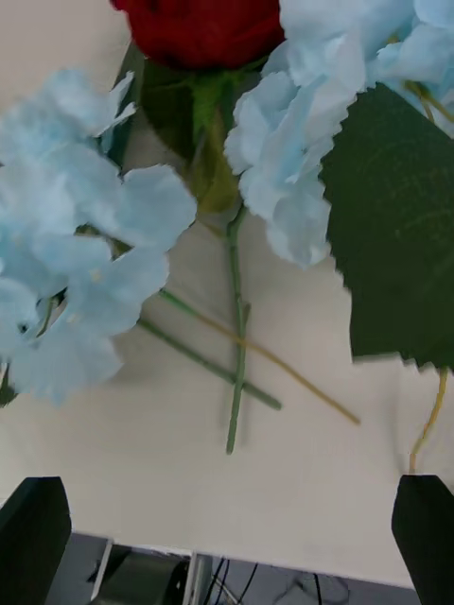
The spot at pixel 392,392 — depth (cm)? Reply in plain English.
The z-distance from the camera to the spot at pixel 392,392 is 23.8 cm.
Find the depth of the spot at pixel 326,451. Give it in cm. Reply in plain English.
The depth of the spot at pixel 326,451 is 27.2 cm.
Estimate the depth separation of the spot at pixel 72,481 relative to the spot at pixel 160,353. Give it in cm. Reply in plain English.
The range offset of the spot at pixel 72,481 beyond the spot at pixel 160,353 is 9.8 cm.
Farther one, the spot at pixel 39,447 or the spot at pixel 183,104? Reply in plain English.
Ranking the spot at pixel 39,447 and the spot at pixel 183,104 by depth, the farther comes out as the spot at pixel 39,447.
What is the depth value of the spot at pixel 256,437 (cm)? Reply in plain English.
From the lens, the spot at pixel 256,437 is about 28.4 cm away.
